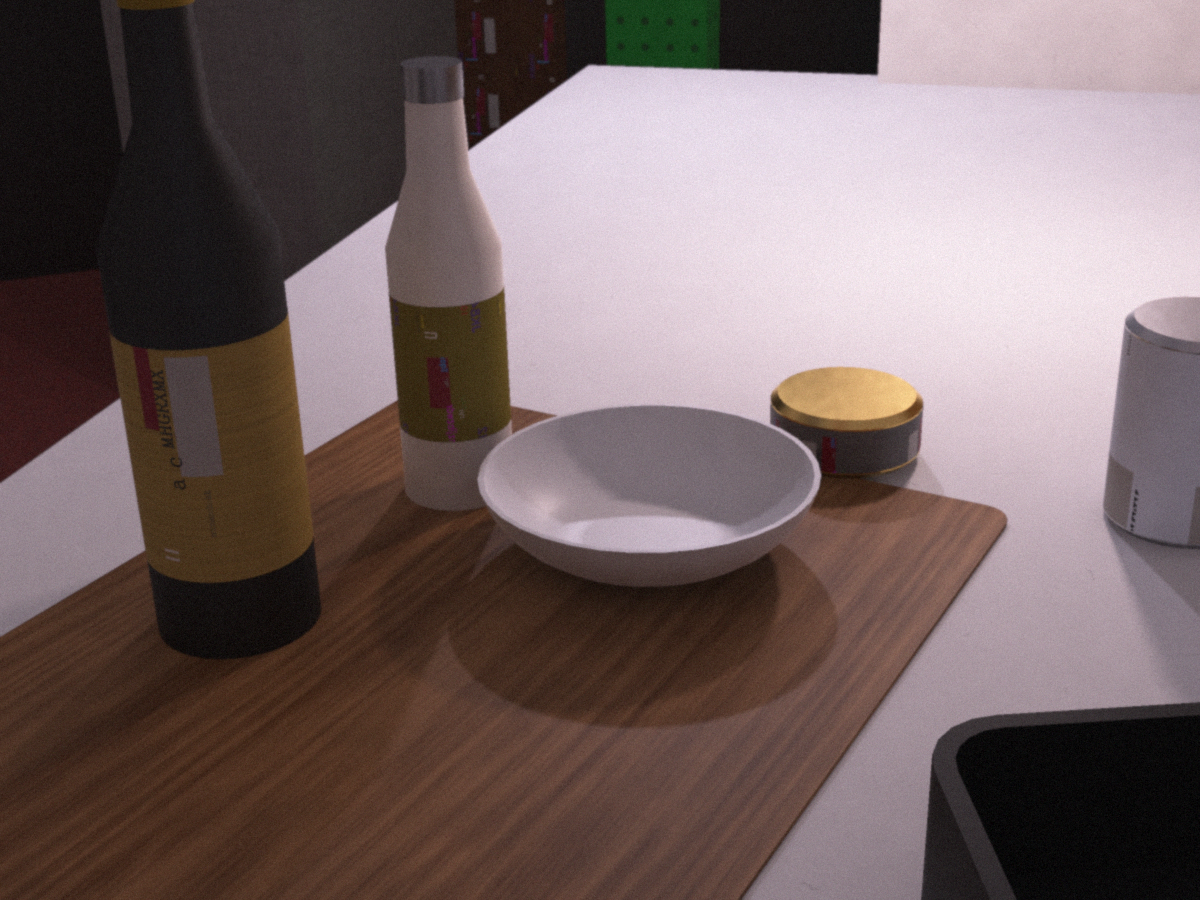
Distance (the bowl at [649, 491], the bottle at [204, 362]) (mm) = 276
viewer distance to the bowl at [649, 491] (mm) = 856
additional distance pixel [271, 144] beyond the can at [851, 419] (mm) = 1644
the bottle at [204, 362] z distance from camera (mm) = 666
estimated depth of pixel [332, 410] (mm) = 988
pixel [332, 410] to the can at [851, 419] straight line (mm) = 325
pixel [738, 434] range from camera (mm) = 855
